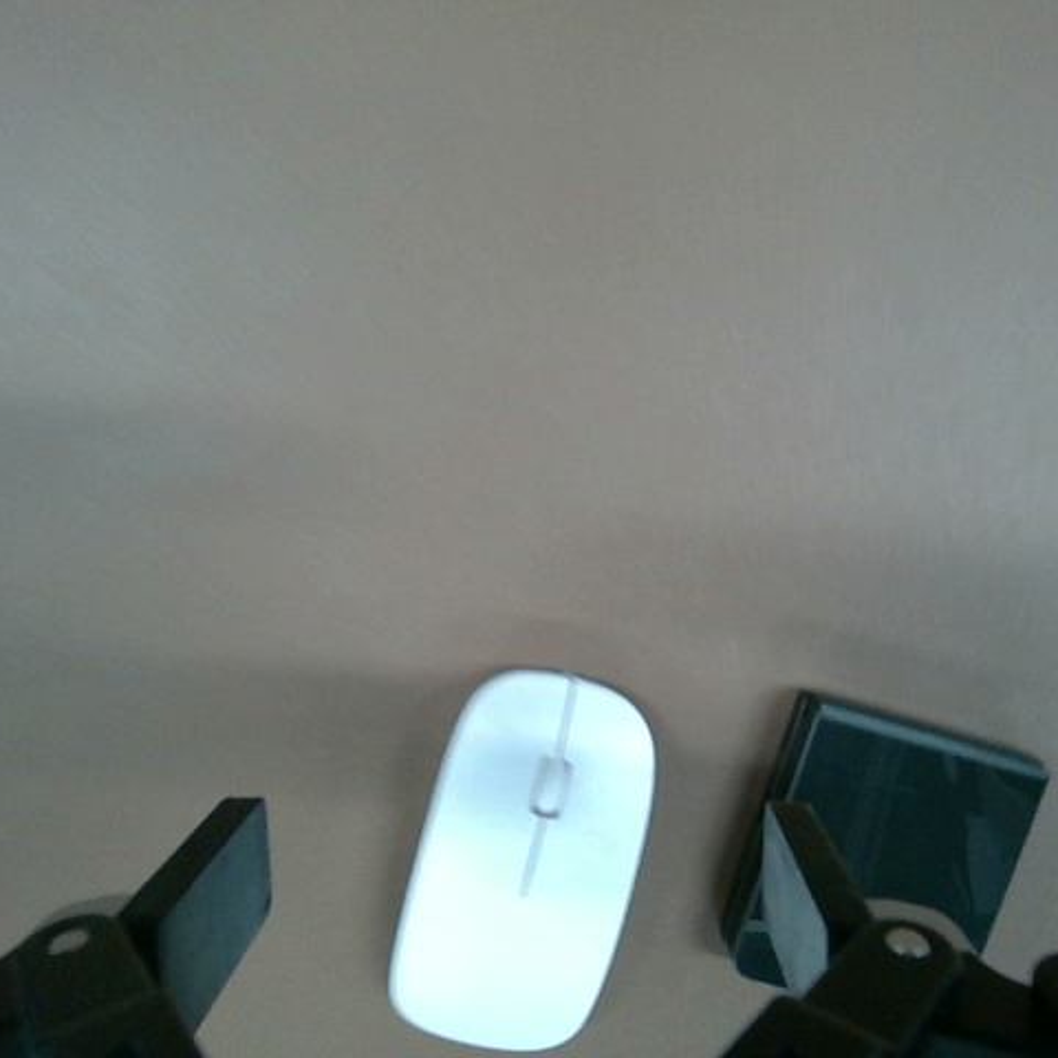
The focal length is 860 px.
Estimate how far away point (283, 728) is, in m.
0.234
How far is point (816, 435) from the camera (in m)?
0.232
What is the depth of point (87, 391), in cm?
22.2
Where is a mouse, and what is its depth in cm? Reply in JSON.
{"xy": [527, 860], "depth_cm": 22.2}
